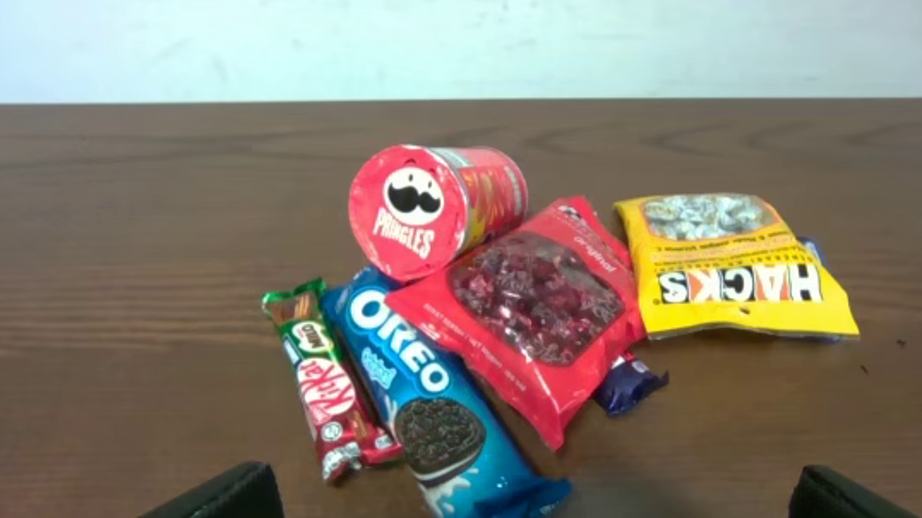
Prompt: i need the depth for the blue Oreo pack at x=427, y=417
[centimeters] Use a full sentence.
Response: From the viewpoint of this photo, the blue Oreo pack at x=427, y=417 is 23.2 centimeters away.

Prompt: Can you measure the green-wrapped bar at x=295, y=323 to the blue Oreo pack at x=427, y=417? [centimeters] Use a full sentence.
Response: From the green-wrapped bar at x=295, y=323 to the blue Oreo pack at x=427, y=417 it is 11.1 centimeters.

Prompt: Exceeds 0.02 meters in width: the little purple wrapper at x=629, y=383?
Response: Yes

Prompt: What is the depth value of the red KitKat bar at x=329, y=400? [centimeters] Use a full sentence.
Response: The red KitKat bar at x=329, y=400 lies at roughly 26.2 centimeters from the camera.

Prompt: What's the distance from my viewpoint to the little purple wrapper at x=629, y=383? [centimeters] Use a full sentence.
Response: From where the picture was taken, the little purple wrapper at x=629, y=383 is about 27.9 centimeters away.

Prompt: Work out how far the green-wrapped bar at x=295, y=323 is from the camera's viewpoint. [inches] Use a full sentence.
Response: The green-wrapped bar at x=295, y=323 has a depth from the camera of 11.7 inches.

